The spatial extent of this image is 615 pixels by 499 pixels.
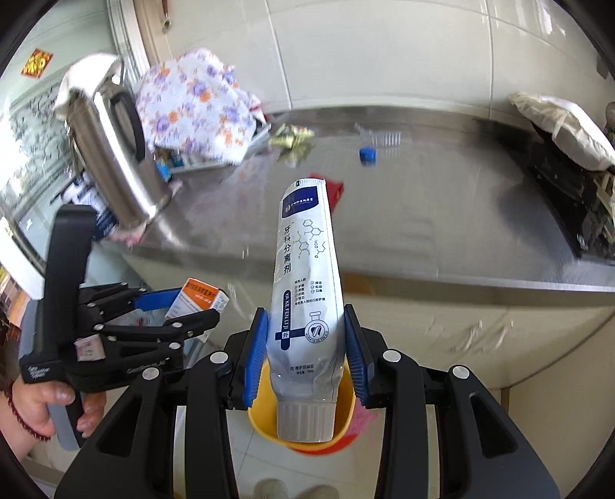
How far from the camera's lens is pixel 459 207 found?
28.1 centimetres

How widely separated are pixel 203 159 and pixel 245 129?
0.128 m

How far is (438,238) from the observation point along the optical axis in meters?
0.251

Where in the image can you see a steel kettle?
(112, 154)

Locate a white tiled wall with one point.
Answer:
(384, 49)

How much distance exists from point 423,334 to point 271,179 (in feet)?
1.237

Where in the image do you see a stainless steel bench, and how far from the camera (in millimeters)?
[442,215], 276 millimeters

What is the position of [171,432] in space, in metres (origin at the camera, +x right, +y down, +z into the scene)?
(-0.044, 0.058, 0.050)

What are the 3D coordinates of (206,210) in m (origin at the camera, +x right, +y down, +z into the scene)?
(-0.175, -0.074, 0.384)

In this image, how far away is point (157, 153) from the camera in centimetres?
48.7

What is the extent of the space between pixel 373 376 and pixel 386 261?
7.42 inches

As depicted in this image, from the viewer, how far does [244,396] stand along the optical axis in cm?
6.3

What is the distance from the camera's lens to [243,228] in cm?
32.7

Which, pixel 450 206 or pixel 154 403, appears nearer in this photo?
pixel 154 403

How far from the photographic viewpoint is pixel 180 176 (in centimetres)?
53.5

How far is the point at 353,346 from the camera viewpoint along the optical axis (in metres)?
0.088

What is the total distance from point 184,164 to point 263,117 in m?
0.267

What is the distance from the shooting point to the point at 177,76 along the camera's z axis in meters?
0.427

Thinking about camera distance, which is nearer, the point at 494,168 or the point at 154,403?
the point at 154,403

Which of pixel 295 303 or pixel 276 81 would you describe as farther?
pixel 276 81
